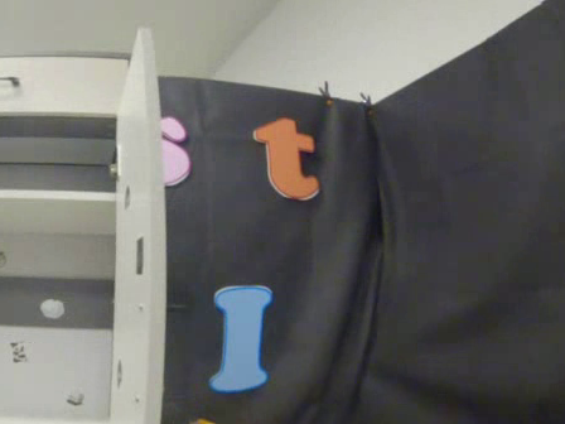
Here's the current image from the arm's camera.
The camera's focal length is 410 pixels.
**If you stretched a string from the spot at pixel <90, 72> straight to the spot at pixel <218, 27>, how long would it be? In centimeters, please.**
151.8cm

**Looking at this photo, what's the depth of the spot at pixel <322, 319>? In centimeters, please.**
70.8cm

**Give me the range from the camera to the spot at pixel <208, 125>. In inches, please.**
29.9in

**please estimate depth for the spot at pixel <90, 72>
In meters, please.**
0.532m

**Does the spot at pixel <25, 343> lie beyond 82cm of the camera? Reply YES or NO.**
NO

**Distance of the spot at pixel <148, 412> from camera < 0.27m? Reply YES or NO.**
YES

